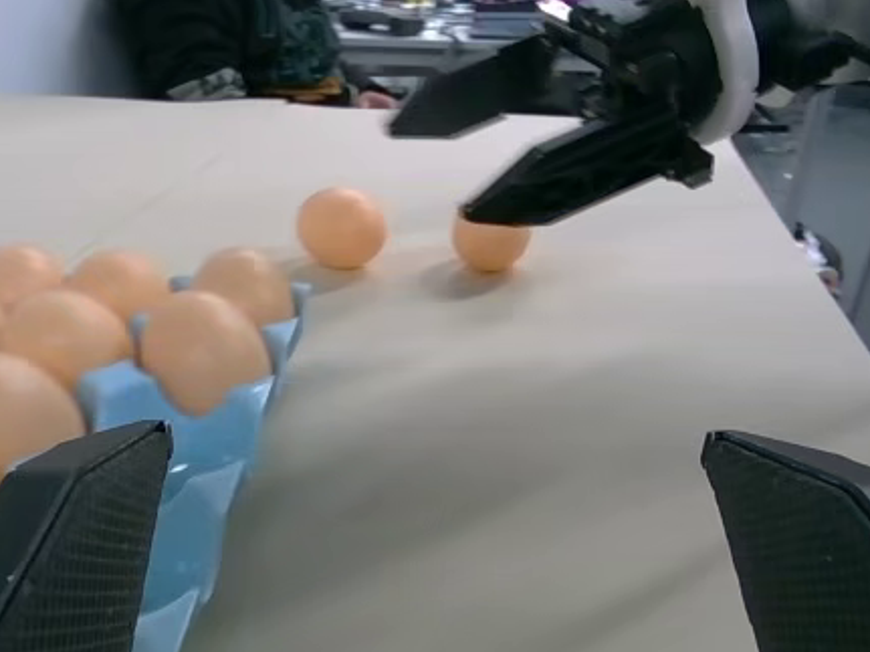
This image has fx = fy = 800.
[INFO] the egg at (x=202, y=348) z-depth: 253 millimetres
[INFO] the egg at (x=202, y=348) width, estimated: 36 millimetres
